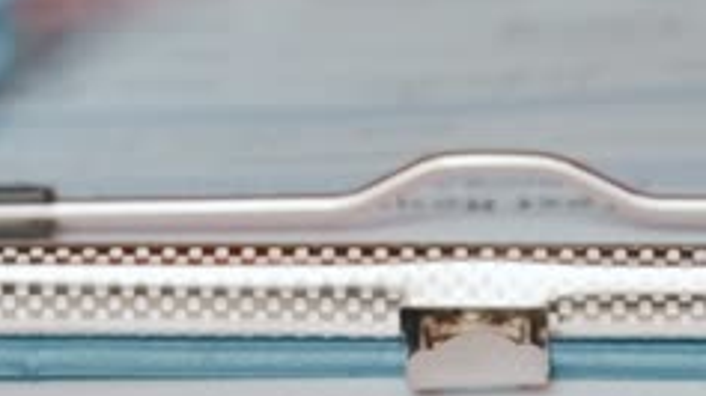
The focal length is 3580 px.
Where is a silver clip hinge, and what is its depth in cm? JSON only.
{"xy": [478, 349], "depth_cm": 39.0}
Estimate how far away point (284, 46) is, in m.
0.464
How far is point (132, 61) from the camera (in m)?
0.461
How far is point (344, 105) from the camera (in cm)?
44.8
